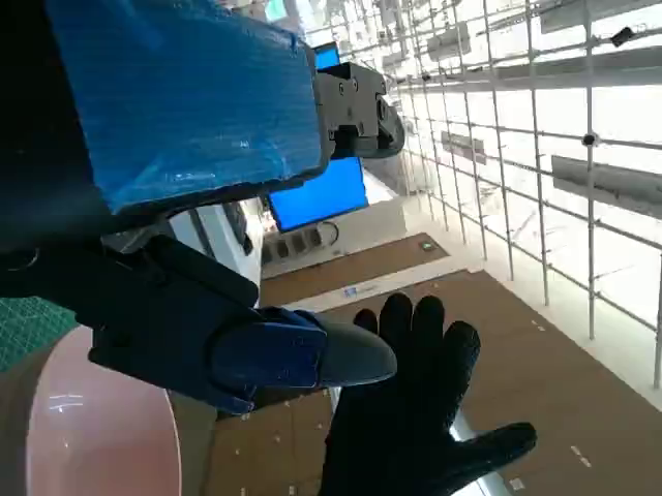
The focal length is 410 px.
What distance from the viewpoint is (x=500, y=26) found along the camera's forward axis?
307.2 centimetres

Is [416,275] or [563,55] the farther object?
[416,275]

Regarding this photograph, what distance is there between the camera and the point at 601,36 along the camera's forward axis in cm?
225.4

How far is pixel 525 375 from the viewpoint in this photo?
7.690 feet

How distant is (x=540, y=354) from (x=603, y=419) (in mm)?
532

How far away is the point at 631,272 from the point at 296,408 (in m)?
2.31

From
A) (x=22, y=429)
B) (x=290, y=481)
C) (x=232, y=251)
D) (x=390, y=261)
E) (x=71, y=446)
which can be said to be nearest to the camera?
(x=22, y=429)

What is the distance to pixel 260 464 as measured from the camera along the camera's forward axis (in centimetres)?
225.0

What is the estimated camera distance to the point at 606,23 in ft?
7.25

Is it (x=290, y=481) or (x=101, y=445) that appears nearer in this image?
(x=101, y=445)

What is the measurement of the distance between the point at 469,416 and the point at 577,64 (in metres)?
2.21

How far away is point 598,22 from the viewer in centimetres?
225.6

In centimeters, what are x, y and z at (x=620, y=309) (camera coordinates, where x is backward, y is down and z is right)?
(-264.8, 38.9, 191.5)

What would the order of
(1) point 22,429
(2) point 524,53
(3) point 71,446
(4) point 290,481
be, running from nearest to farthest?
(1) point 22,429
(3) point 71,446
(4) point 290,481
(2) point 524,53

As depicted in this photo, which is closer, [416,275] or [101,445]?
[101,445]

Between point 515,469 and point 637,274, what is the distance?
1531 millimetres

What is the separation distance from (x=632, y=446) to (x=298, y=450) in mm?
1635

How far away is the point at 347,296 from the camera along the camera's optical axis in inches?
152.70

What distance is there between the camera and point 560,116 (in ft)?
9.04

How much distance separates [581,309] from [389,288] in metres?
1.56

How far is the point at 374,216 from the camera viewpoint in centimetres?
483.0

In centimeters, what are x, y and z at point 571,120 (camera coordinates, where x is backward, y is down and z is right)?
(-267.5, -86.8, 160.9)

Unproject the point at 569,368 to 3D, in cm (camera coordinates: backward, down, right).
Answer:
(-231.5, 67.9, 138.0)
